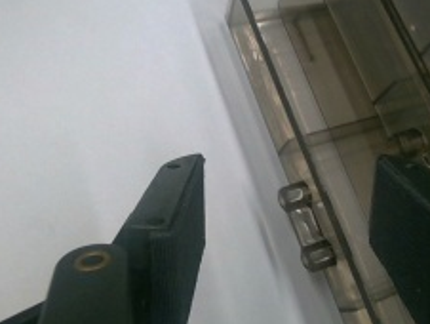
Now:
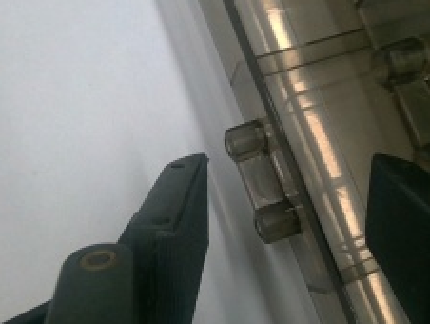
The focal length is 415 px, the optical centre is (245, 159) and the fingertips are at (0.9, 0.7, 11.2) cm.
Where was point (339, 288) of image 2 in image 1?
[369, 305]
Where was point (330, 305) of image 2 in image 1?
[359, 321]
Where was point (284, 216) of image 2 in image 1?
[324, 252]
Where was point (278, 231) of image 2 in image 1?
[319, 264]
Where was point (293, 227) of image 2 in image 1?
[331, 261]
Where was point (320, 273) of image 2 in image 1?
[352, 295]
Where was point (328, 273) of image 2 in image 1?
[359, 294]
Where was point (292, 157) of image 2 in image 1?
[330, 206]
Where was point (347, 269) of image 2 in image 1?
[376, 291]
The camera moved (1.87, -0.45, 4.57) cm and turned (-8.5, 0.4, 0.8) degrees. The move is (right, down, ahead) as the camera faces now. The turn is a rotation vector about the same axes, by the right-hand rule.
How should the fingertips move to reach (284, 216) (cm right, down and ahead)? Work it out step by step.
Same point in image 1: (324, 252)
Lens distortion: small
With the camera's turn undone = (324, 252) rotated by (8.5, -0.4, -0.8) degrees = (320, 188)
Disparity in x = 320 − 284 = 36 px
Pixels from centre = 320 − 245 = 75 px
Depth = (focal length × move right − pixels from centre × move ahead) ÷ disparity = (415 × 1.87 − 75 × 4.57) ÷ 36 = (776.05 − 342.75) ÷ 36 = 433.3 ÷ 36 = 12.0 cm
Right of the camera = (x − centre x) × depth ÷ focal length = (284 − 245) × 12.0 ÷ 415 = 1.1 cm
Down from the camera = (y − centre y) × depth ÷ focal length = (216 − 159) × 12.0 ÷ 415 = 1.6 cm
From the fingertips = (right, down, depth) − fingertips = (1.1, 1.6, 12.0) − (0.9, 0.7, 11.2) = (0.2, 0.9, 0.8) cm
Between the fingers? maybe
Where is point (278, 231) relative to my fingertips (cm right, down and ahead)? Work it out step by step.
Same point in image 1: (319, 264)
Lens distortion: small
With the camera's turn undone = (319, 264) rotated by (8.5, -0.4, -0.8) degrees = (315, 199)
Disparity in x = 315 − 278 = 37 px
Pixels from centre = 315 − 245 = 70 px
Depth = (focal length × move right − pixels from centre × move ahead) ÷ disparity = (415 × 1.87 − 70 × 4.57) ÷ 37 = (776.05 − 319.9) ÷ 37 = 456.15 ÷ 37 = 12.3 cm
Right of the camera = (x − centre x) × depth ÷ focal length = (278 − 245) × 12.3 ÷ 415 = 1.0 cm
Down from the camera = (y − centre y) × depth ÷ focal length = (231 − 159) × 12.3 ÷ 415 = 2.1 cm
From the fingertips = (right, down, depth) − fingertips = (1.0, 2.1, 12.3) − (0.9, 0.7, 11.2) = (0.1, 1.4, 1.1) cm
Between the fingers? maybe
